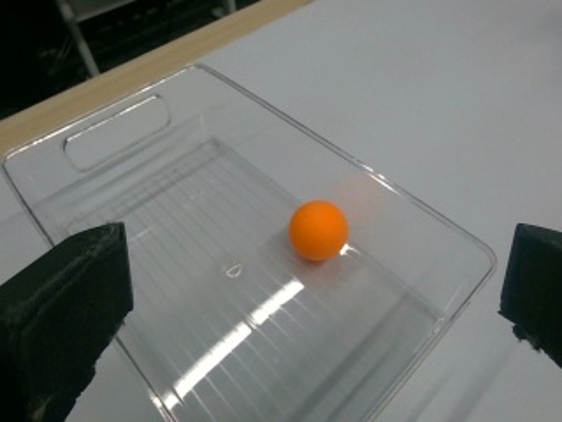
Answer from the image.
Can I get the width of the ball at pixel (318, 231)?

About 3.9 centimeters.

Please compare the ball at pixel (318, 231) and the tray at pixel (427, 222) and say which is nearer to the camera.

The ball.

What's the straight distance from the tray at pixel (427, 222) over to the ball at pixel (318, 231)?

About 10.1 centimeters.

